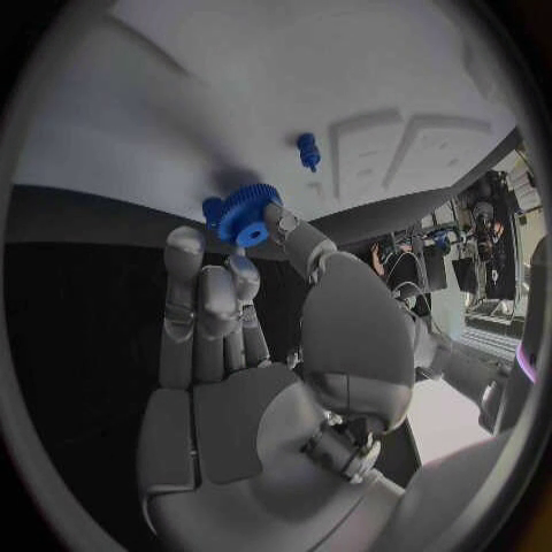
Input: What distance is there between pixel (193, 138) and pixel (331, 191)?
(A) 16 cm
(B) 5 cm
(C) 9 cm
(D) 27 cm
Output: A
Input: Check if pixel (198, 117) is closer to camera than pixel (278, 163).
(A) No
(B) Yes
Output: B
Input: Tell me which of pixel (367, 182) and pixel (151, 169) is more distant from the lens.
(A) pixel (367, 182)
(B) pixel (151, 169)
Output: A
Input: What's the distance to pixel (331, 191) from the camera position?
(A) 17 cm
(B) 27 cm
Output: A
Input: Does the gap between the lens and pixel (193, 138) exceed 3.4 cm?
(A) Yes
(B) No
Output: A
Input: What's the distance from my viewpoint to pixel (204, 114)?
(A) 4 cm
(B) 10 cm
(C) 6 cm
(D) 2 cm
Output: C
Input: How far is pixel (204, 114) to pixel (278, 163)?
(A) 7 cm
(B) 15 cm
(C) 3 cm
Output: A
